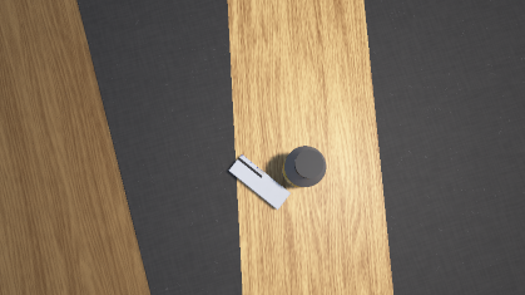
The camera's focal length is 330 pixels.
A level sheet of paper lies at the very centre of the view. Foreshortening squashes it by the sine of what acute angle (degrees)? 83
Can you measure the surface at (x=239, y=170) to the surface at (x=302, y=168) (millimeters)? 122
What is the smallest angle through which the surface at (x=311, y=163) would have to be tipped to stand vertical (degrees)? 90
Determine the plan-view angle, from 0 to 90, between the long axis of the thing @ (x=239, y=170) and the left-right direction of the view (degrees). 39
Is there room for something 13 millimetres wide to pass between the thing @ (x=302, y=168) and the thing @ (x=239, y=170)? No.
